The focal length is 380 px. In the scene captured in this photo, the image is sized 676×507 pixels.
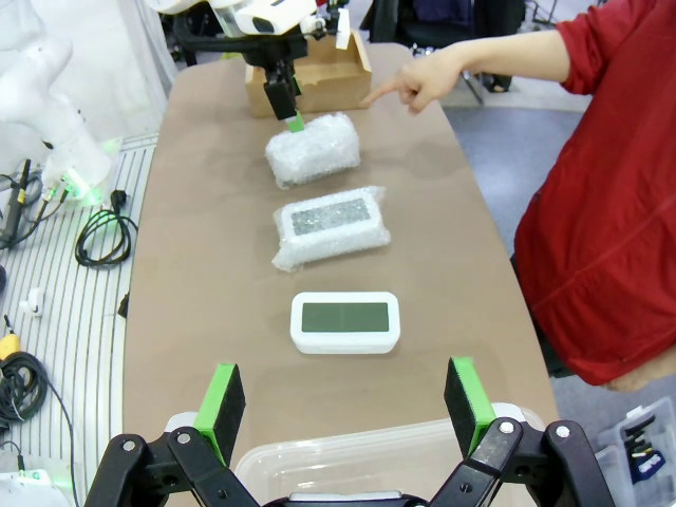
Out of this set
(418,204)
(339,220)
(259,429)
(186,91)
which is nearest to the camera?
(259,429)

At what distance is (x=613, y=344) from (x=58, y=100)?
1.14 meters

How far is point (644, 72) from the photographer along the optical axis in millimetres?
347

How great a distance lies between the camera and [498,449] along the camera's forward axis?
0.277ft

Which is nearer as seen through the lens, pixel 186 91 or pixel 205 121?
pixel 205 121

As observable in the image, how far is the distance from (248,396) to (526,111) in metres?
2.46

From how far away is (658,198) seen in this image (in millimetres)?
356

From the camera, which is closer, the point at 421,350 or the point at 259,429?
the point at 259,429

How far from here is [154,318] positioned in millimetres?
523

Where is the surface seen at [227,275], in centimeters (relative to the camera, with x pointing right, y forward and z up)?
(-16.5, 55.9, -2.0)

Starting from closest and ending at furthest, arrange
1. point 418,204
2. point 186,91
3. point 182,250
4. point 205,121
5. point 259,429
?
point 259,429 → point 182,250 → point 418,204 → point 205,121 → point 186,91

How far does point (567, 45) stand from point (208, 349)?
0.70m

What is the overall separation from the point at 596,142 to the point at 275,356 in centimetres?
55.9

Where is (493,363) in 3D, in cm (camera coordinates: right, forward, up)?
(21.3, 48.7, -14.0)

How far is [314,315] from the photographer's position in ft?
1.57

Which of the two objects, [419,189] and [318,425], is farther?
[419,189]

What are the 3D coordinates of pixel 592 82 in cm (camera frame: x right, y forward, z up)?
(40.7, 47.4, 28.8)

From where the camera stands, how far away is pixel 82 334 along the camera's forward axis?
0.65m

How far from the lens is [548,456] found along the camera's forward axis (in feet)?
0.28

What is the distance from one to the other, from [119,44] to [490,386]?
103.7 cm

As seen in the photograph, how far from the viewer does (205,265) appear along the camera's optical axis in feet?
1.86

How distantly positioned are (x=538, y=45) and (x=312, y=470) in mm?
682

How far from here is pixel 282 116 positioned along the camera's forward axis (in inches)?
19.15
